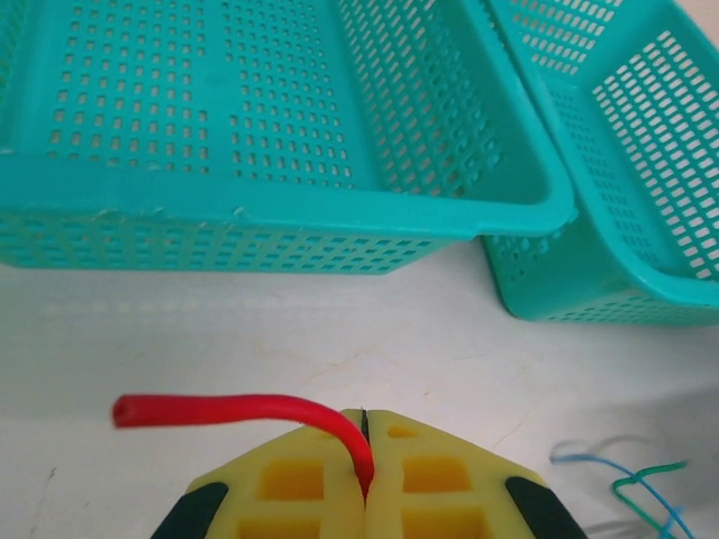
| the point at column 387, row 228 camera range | 13.6 centimeters |
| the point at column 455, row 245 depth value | 29.3 centimeters |
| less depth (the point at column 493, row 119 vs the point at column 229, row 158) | The point at column 493, row 119 |
